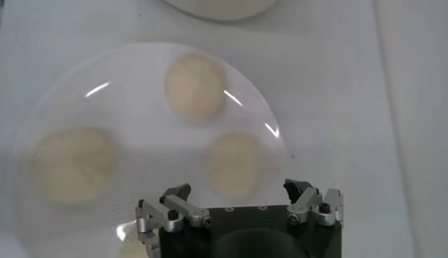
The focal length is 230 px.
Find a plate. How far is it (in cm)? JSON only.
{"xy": [108, 96], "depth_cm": 27.8}
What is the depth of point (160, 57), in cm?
29.4
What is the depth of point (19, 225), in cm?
23.8
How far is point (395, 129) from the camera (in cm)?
39.6
